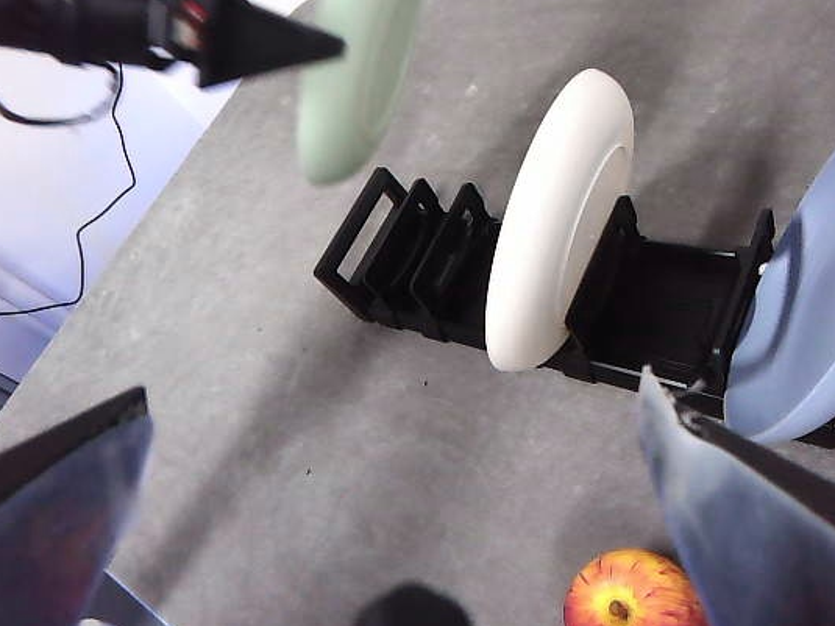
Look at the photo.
Question: is the gripper right of the apple seen at x=631, y=600
(A) Yes
(B) No
Answer: (B)

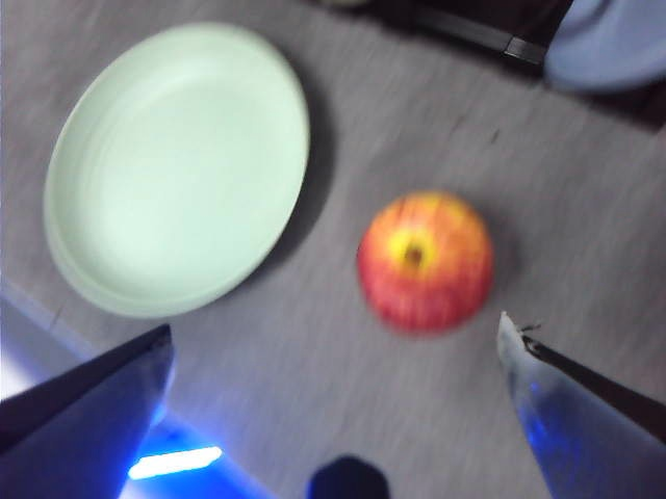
Question: is the gripper right of the green plate seen at x=174, y=179
(A) No
(B) Yes
Answer: (B)

